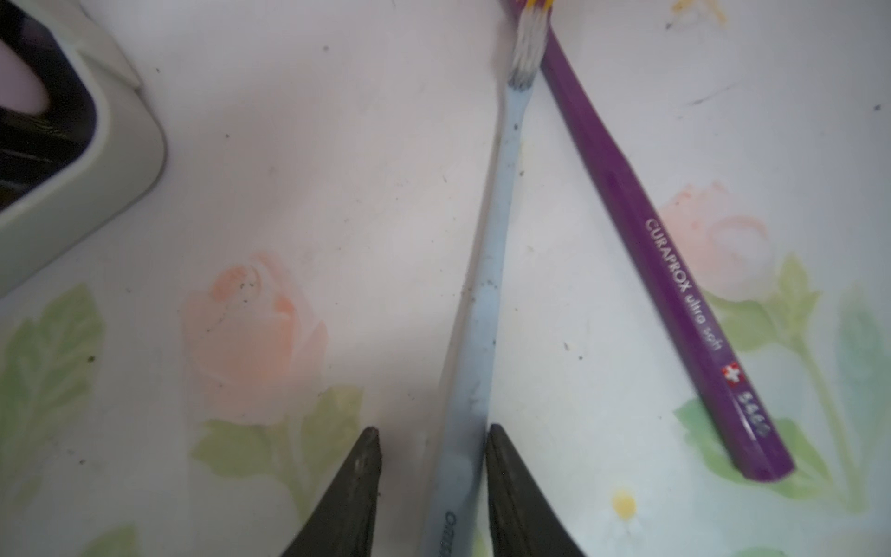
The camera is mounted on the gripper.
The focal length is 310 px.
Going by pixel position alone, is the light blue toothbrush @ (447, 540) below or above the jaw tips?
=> below
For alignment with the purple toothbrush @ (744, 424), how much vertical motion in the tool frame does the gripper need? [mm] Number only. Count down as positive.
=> -6
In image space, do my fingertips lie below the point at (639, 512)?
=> no
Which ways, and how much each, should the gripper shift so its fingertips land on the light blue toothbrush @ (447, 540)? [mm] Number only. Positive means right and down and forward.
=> [+3, +25, -12]
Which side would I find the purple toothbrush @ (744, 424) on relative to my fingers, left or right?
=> right
